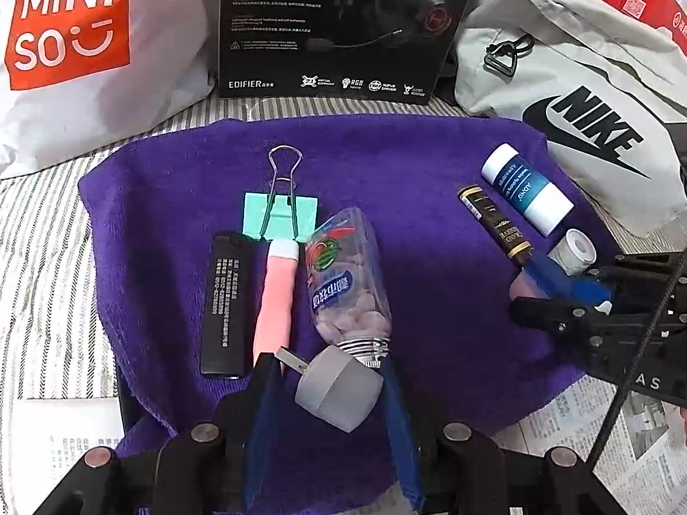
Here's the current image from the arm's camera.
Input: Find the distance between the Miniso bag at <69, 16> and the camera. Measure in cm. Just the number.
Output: 12.1
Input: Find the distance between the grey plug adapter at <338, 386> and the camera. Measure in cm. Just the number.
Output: 9.9
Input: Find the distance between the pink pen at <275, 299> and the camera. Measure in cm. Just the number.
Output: 17.2
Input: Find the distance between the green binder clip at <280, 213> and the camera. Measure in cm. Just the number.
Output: 19.7
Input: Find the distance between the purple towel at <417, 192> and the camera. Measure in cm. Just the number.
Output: 24.7
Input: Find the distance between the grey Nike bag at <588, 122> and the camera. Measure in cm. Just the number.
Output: 25.4
